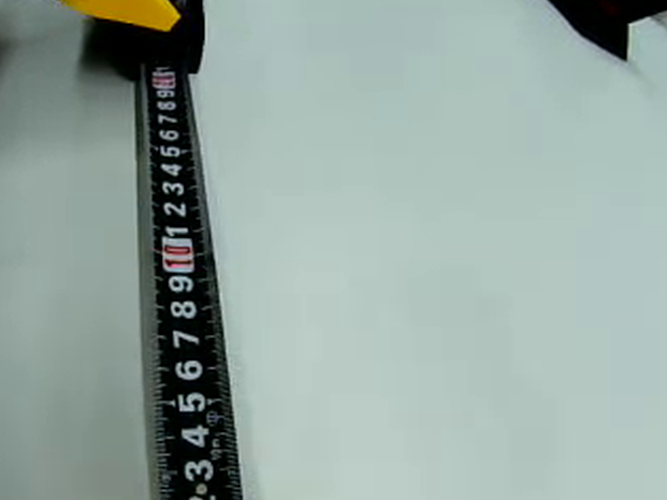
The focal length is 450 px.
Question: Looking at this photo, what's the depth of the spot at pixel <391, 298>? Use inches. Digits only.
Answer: 6.4

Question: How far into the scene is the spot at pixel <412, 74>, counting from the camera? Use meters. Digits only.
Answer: 0.238

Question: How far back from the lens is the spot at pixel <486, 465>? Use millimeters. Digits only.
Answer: 141

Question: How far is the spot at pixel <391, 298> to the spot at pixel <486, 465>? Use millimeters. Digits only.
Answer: 70

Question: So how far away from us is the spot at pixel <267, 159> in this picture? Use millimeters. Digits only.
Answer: 185

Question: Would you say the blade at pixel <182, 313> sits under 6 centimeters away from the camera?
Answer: no

